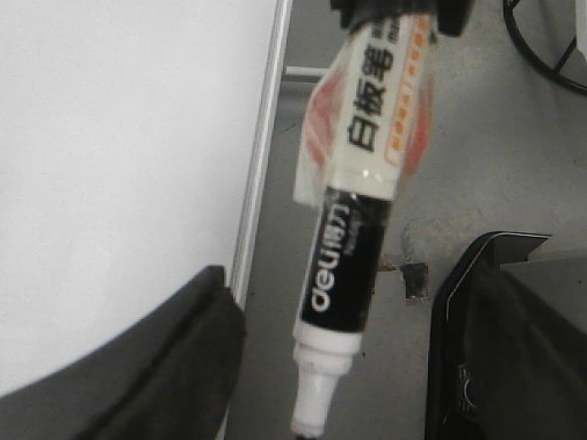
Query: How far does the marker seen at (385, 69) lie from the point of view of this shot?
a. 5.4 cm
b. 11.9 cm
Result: b
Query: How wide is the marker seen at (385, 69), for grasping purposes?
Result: 1.4 cm
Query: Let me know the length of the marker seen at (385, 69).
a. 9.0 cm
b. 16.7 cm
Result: a
